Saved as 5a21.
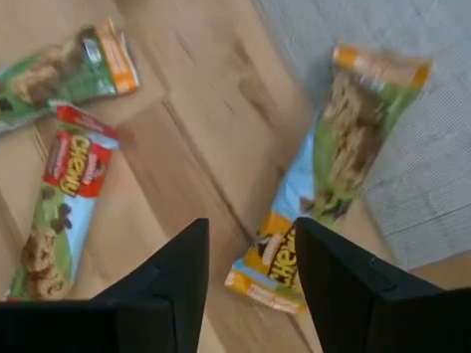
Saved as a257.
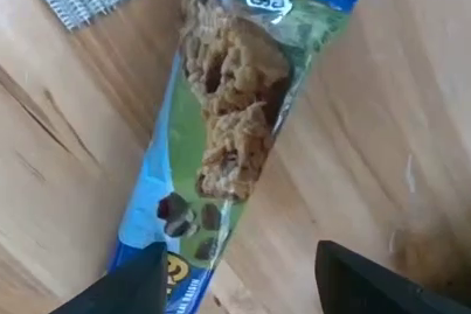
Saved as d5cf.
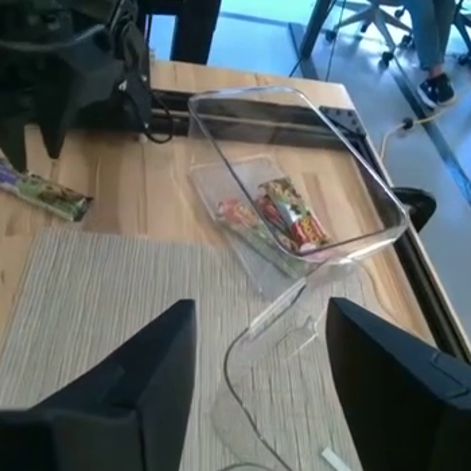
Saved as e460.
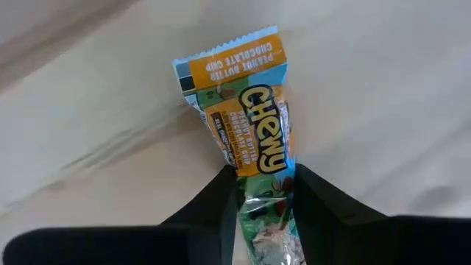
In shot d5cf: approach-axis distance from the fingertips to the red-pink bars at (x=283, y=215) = 38 centimeters
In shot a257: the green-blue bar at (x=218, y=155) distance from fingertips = 3 centimeters
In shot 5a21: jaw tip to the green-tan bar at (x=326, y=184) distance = 5 centimeters
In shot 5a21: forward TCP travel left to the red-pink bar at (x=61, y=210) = 6 centimeters
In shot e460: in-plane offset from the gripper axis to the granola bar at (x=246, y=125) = 1 centimeter left, 3 centimeters up
